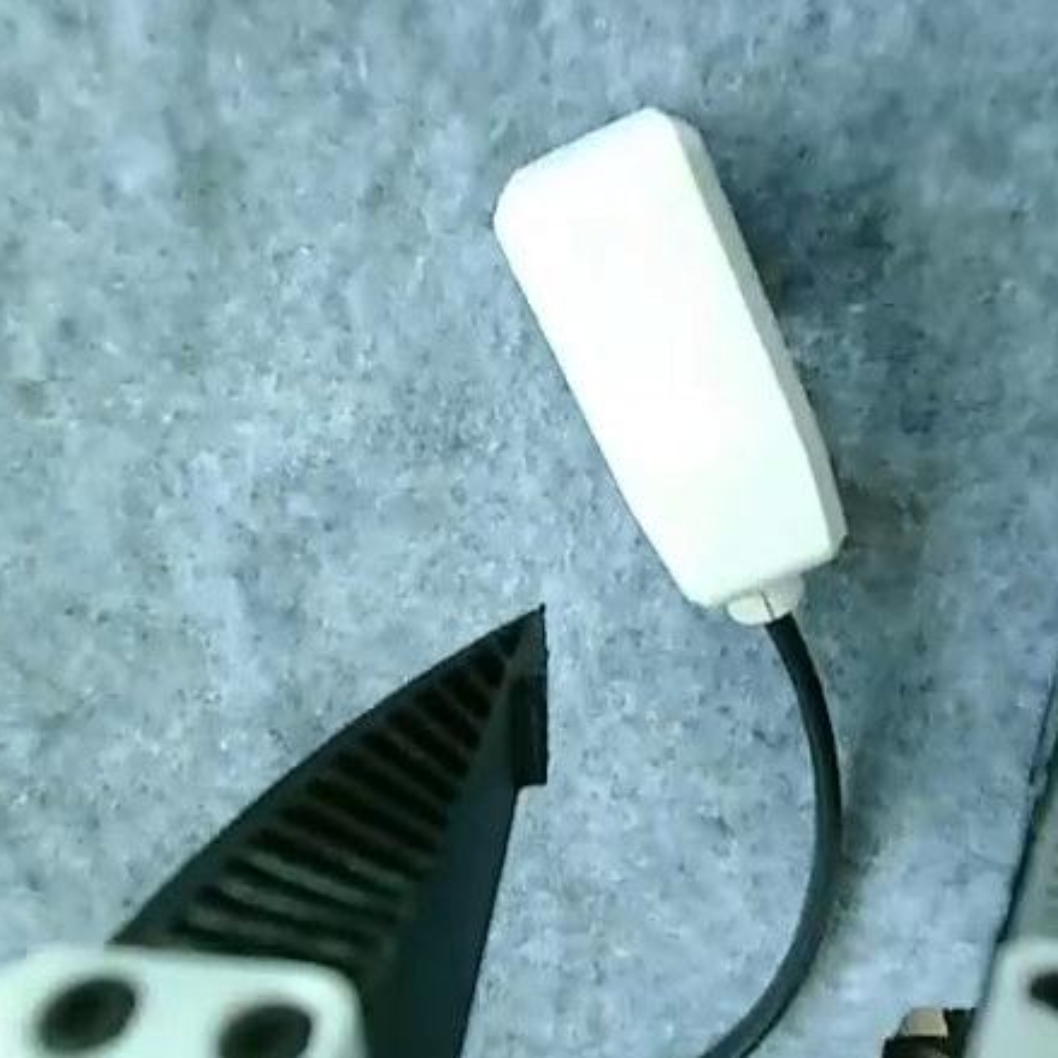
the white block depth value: 10.7 centimetres
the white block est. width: 2.2 centimetres
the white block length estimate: 5.6 centimetres
